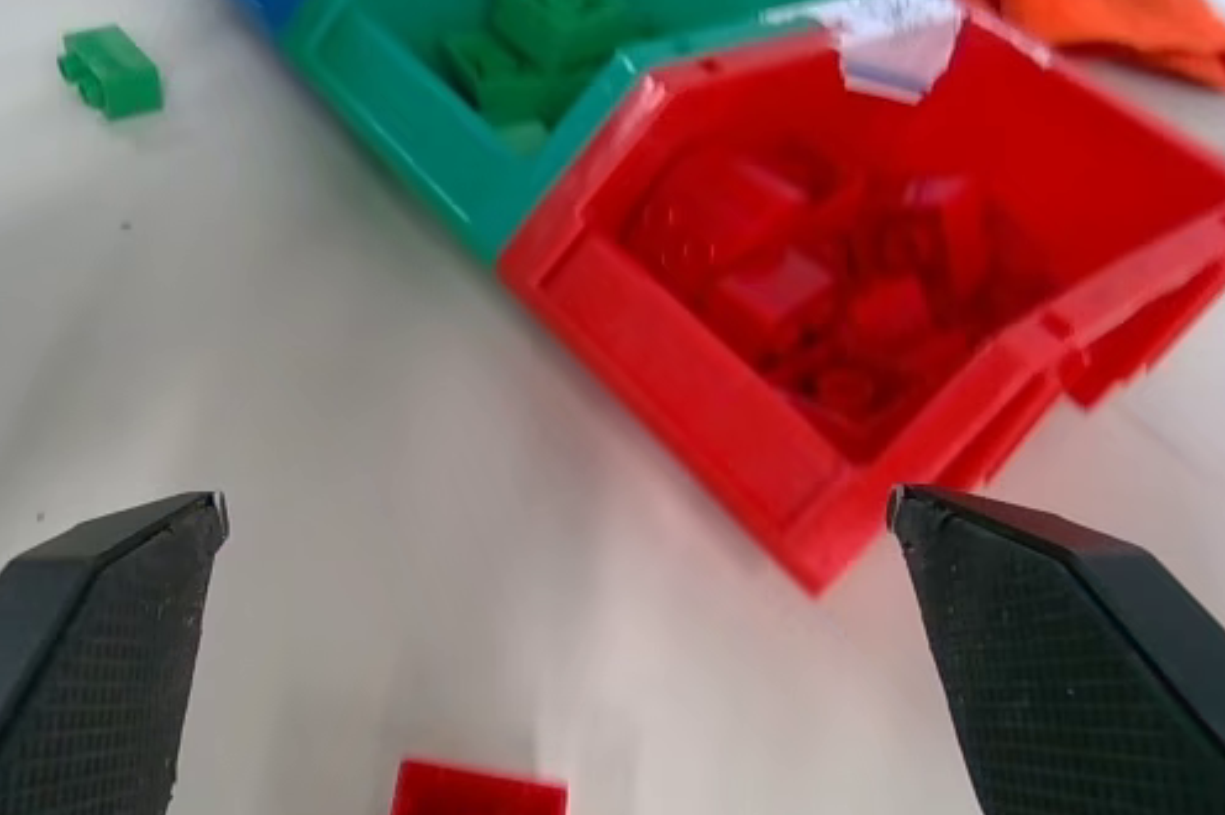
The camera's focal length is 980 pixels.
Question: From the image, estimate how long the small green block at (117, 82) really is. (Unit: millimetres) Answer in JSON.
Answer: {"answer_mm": 34}

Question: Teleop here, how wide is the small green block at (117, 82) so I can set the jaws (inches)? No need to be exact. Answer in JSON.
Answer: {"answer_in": 1}

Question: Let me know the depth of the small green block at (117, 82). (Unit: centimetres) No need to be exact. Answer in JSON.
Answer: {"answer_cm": 31}

